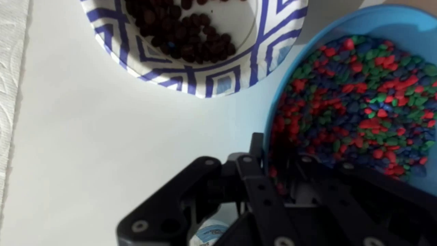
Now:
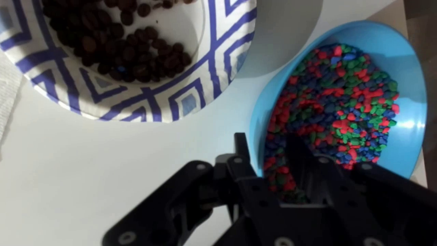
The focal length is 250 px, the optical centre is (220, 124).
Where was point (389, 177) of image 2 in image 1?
on the gripper
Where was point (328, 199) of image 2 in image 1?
on the gripper
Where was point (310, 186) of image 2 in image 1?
on the gripper
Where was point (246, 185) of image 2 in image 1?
on the gripper
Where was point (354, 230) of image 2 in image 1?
on the gripper
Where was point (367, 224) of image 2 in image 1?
on the gripper
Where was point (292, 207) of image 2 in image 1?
on the gripper
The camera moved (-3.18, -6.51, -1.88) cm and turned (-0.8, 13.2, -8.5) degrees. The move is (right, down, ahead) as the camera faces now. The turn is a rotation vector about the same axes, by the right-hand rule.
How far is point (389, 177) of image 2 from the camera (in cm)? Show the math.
Same point in image 1: it moves with the camera, so can't triangulate
Estimated depth ≈ 11.2 cm
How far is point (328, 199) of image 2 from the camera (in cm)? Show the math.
Same point in image 1: it moves with the camera, so can't triangulate
Estimated depth ≈ 9.5 cm
